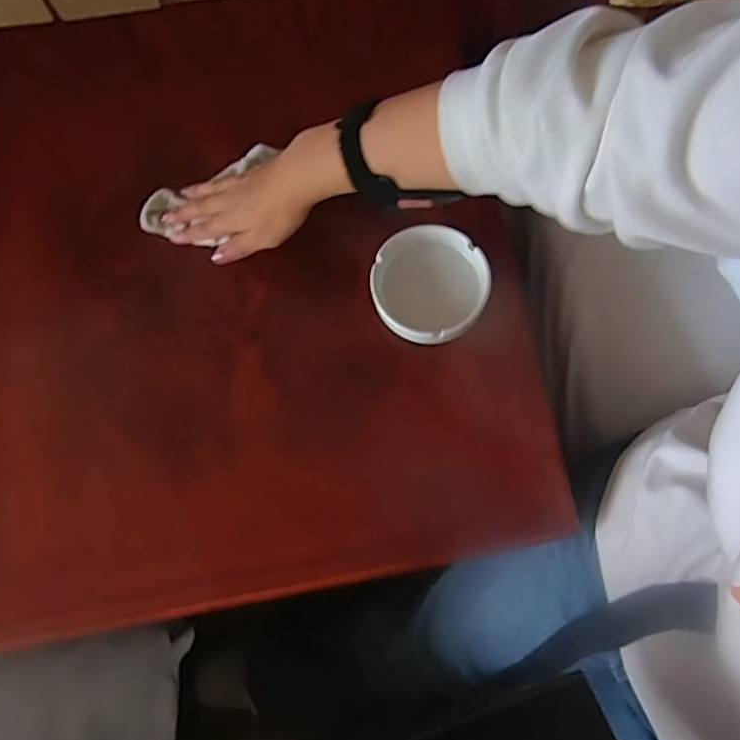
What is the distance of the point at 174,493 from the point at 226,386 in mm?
95

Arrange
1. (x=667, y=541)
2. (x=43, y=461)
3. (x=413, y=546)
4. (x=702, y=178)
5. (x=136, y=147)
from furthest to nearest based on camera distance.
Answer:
(x=136, y=147) → (x=43, y=461) → (x=413, y=546) → (x=667, y=541) → (x=702, y=178)

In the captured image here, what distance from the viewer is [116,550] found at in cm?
48.3

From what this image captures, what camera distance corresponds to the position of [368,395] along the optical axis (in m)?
0.488

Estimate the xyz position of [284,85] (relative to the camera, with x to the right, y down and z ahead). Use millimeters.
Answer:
(-83, -285, 576)

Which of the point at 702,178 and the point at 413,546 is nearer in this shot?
the point at 702,178

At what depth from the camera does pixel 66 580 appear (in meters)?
0.474

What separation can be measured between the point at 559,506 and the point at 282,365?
255mm

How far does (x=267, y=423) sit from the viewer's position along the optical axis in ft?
1.636

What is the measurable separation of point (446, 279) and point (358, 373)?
110mm

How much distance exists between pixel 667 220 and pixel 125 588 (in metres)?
0.454

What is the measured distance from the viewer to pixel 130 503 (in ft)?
1.626

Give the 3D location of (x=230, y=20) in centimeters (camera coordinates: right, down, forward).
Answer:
(-12.7, -32.4, 53.6)

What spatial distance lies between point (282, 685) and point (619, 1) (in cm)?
96.2

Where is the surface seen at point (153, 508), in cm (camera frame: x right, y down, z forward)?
(-17.1, 11.1, 49.4)

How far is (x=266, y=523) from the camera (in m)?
0.481

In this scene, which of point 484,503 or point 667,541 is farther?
point 484,503

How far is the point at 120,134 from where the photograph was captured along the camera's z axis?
588 mm

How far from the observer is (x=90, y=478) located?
1.641ft

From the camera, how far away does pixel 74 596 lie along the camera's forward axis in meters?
0.471

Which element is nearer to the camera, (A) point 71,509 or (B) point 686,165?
(B) point 686,165

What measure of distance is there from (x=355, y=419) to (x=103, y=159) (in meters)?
0.365

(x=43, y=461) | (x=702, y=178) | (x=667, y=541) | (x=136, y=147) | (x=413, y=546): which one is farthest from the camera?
(x=136, y=147)
